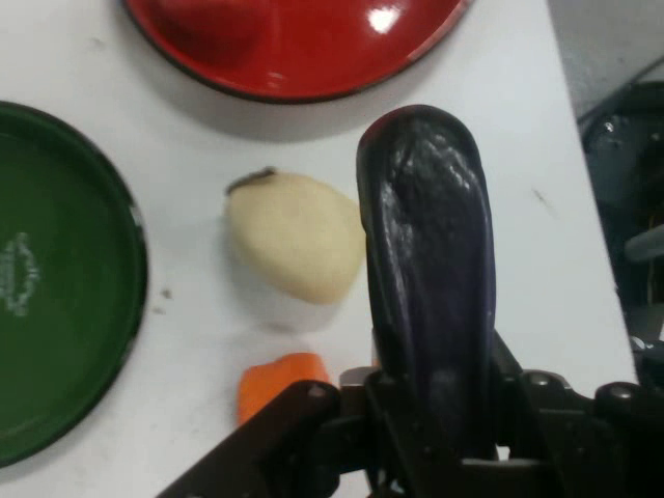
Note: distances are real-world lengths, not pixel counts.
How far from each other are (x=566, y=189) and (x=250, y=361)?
8.96 inches

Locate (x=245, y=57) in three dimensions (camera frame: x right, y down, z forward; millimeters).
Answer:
(-55, -121, 401)

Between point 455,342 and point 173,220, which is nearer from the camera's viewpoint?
point 455,342

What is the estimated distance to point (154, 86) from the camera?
42.1 centimetres

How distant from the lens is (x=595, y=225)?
1.303 feet

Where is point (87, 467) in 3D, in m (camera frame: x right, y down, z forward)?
(-0.150, 0.135, 0.389)

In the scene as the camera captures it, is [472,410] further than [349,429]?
Yes

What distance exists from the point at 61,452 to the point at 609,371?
1.114ft

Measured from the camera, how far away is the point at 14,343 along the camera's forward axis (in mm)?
397

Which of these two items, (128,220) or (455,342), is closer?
(455,342)

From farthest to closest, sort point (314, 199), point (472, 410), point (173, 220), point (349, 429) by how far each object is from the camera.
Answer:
point (173, 220) → point (314, 199) → point (472, 410) → point (349, 429)

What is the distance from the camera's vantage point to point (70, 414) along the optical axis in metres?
0.379

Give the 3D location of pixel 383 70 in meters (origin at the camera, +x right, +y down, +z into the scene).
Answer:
(0.031, -0.110, 0.389)

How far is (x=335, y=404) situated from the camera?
134 millimetres

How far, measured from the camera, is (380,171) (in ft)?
0.545

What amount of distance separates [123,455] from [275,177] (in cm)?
19.6

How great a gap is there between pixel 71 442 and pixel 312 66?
0.917 feet

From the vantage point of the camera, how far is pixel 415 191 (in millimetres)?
165

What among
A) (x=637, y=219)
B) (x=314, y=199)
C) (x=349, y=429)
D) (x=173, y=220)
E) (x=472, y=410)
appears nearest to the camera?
(x=349, y=429)

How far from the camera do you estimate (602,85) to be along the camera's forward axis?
37.50 inches

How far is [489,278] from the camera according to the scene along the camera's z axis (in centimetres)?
16.4

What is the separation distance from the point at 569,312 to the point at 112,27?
352 millimetres

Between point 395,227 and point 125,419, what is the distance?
29.4 cm
